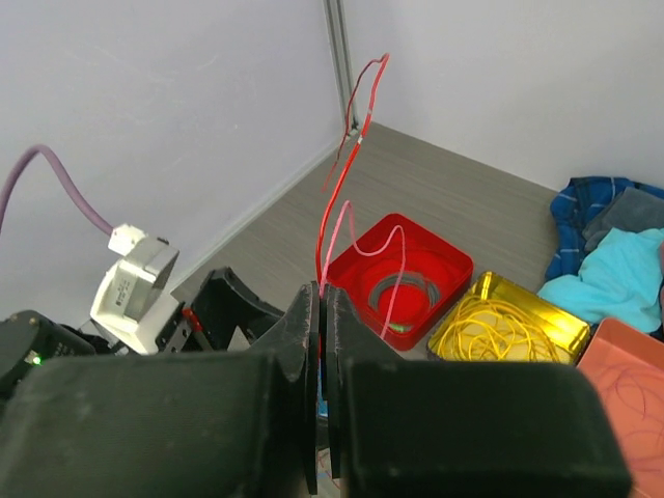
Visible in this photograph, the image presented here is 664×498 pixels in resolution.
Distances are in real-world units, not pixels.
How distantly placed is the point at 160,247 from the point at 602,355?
61.4 cm

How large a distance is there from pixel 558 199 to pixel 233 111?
2.028ft

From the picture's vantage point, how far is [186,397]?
0.032 m

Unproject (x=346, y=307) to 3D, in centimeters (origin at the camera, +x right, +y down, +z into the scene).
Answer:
(0.4, 1.7, 11.8)

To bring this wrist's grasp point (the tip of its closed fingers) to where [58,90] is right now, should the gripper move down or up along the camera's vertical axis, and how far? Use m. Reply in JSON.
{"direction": "up", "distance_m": 0.238}

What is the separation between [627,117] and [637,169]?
0.307 ft

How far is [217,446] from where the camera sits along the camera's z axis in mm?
30

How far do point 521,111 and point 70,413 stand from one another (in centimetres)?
82.0

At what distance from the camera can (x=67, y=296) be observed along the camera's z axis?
0.711m

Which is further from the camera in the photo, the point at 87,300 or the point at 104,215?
the point at 87,300

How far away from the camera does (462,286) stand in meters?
0.651

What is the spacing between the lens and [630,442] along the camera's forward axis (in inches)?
20.18

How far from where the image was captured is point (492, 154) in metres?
0.832

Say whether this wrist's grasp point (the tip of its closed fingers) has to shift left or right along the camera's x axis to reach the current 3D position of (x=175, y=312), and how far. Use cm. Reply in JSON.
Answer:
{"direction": "left", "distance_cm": 10.6}

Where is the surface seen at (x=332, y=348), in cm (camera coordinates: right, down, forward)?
(0.0, 2.1, 8.8)

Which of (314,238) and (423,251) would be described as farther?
(314,238)

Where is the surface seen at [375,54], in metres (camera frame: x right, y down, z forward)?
(0.089, -0.414, 0.863)

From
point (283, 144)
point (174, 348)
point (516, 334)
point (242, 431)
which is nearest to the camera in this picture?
point (242, 431)

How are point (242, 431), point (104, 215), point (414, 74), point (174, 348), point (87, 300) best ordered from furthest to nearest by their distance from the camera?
1. point (414, 74)
2. point (87, 300)
3. point (104, 215)
4. point (174, 348)
5. point (242, 431)

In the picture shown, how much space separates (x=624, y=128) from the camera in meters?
0.623

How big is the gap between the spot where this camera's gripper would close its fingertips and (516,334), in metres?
0.559

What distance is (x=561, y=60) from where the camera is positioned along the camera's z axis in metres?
0.620

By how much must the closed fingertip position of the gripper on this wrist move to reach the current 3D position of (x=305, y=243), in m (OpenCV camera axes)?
(-0.052, -0.028, 0.653)

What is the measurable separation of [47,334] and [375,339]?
250mm

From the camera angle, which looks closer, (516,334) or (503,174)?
(516,334)

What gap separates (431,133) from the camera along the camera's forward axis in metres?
0.907

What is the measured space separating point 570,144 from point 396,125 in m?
0.389
